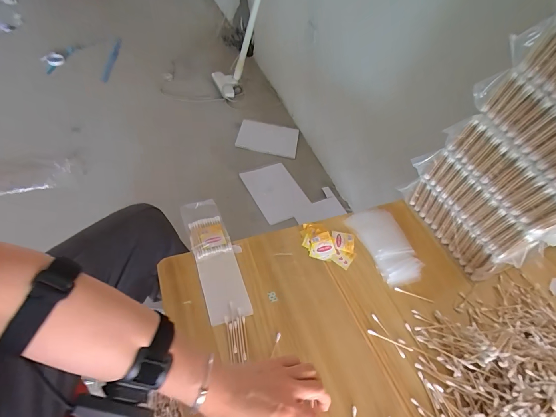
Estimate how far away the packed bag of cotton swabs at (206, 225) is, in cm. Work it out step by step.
Edges: (201, 201), (217, 252)
Physical size ≈ 9.6 cm
Size in the image = sqrt((217 - 201)^2 + (252 - 201)^2) = 53 px
Focal length ≈ 300 px
Distance = focal length * physical size / size in the image = 300 * 9.6 / 53 = 54.3 cm
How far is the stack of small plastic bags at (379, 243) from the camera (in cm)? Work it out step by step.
Edges: (362, 211), (412, 282)
Physical size ≈ 16.1 cm
Size in the image = sqrt((412 - 362)^2 + (282 - 211)^2) = 87 px
Distance = focal length * physical size / size in the image = 300 * 16.1 / 87 = 55.5 cm
